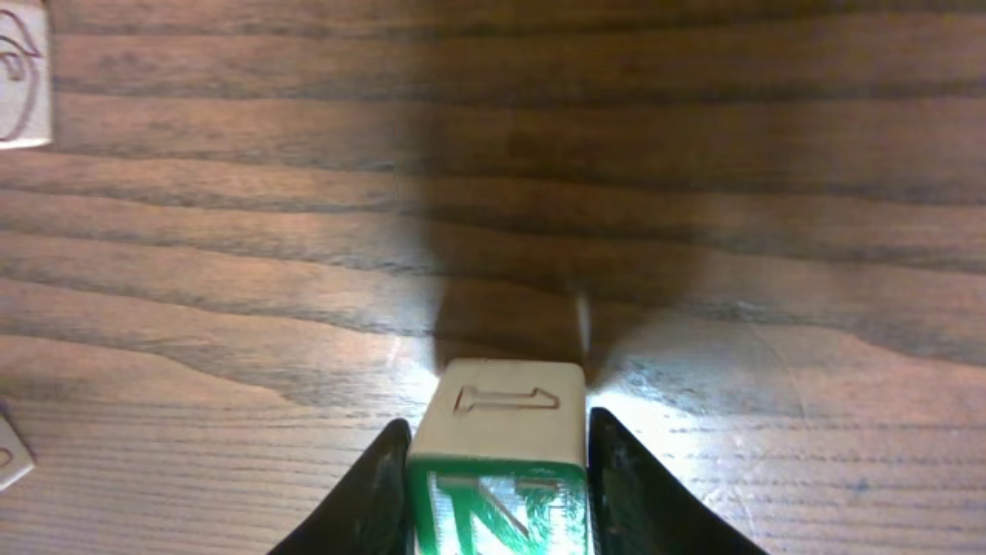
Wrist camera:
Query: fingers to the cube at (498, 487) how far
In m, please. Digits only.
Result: 0.015
